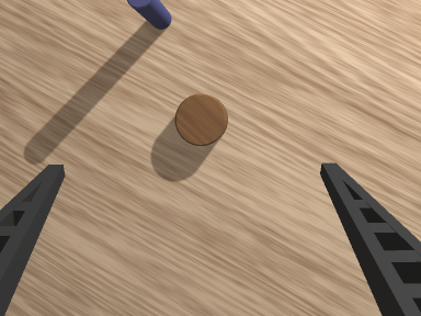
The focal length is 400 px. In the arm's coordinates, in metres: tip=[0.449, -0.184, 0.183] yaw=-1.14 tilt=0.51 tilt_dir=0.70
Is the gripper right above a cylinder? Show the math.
Cylinder: at (201, 120)
Spot straight below the gripper: (230, 132)
Gap right in the picture: about -0.024 m
Gap up in the picture: about 0.012 m
Picture right, in the arm's axes = (cos(yaw), sin(yaw)) = (cos(-1.14), sin(-1.14)) = (0.418, -0.909)
Picture up, in the arm's axes = (-sin(yaw), cos(yaw)) = (0.909, 0.418)
Move = gap right * picture right + gap up * picture up = -0.024 * (0.418, -0.909) + 0.012 * (0.909, 0.418) = (0.001, 0.027) m
New position = tip + move = (0.449, -0.184) + (0.001, 0.027) = (0.450, -0.157) m
Length of the move = sqrt(0.001^2 + 0.027^2) = 0.027 m
Lined up (within 0.02 m)? 0.027 >= 0.02, so no
